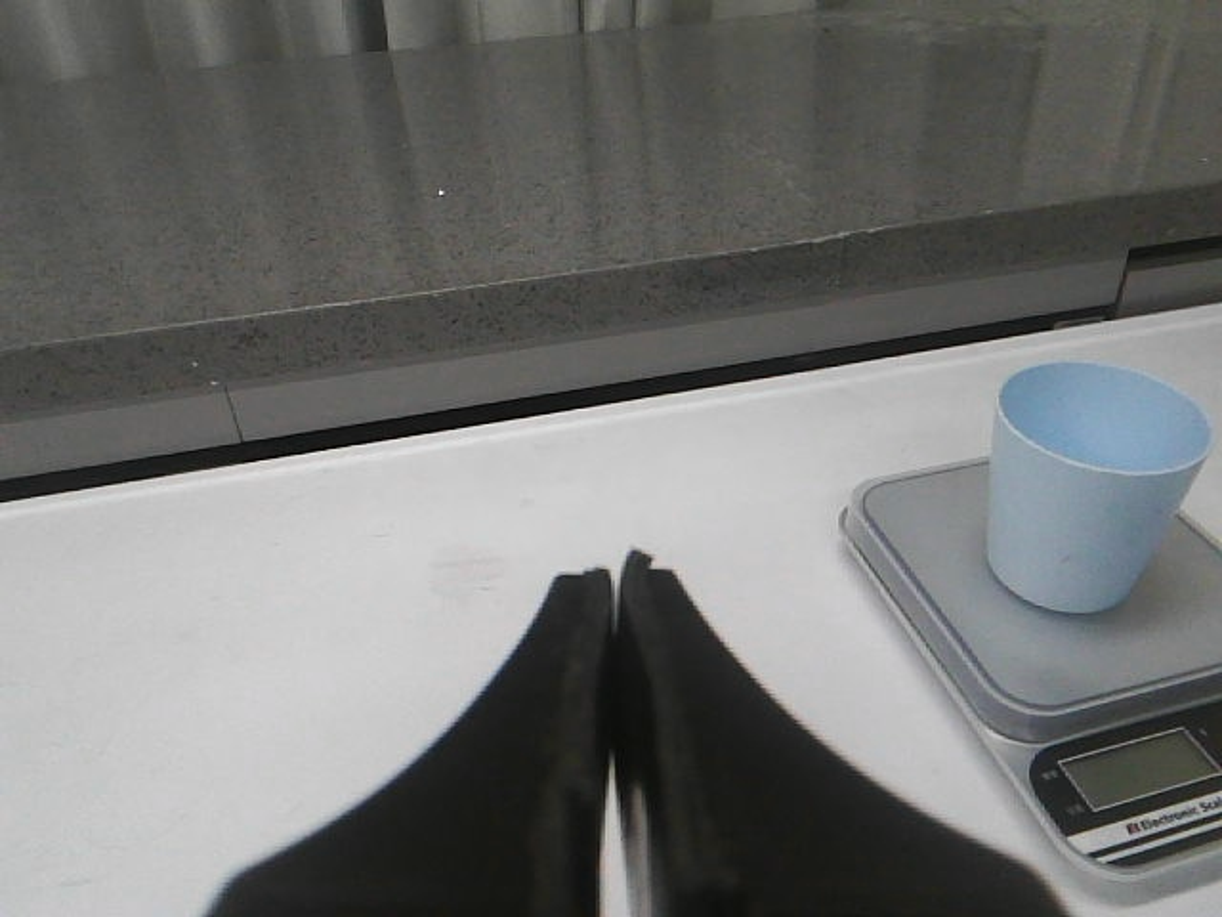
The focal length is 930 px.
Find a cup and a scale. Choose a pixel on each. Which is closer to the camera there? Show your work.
Cup: pixel (1100, 447), depth ≈ 39.2 cm
Scale: pixel (1096, 707), depth ≈ 34.8 cm
Compare the depths: 34.8 < 39.2
Closer: scale
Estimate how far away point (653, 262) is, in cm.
54.6
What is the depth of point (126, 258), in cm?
58.1
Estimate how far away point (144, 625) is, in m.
0.455
